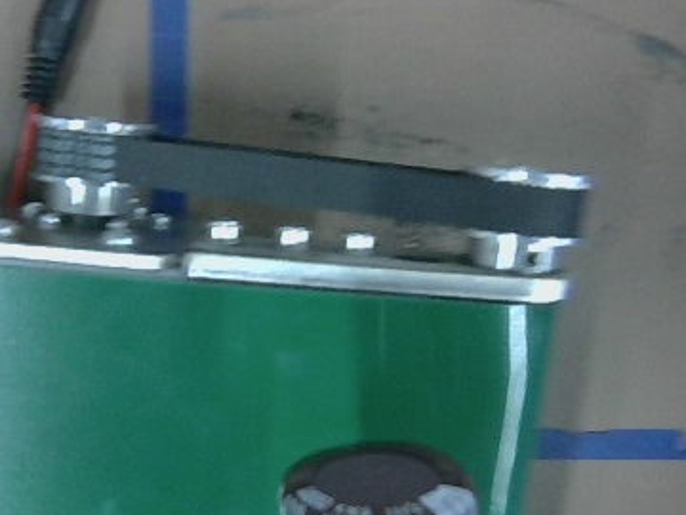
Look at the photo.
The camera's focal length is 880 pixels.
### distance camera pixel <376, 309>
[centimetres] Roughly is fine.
The depth is 18 centimetres.

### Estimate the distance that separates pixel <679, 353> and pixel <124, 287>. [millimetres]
I get 172 millimetres.

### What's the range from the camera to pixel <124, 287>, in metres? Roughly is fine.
Roughly 0.18 metres from the viewpoint.

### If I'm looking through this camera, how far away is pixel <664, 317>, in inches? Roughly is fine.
About 10 inches from the camera.

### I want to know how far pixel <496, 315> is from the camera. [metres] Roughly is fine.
Looks like 0.18 metres.

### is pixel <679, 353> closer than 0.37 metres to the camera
yep

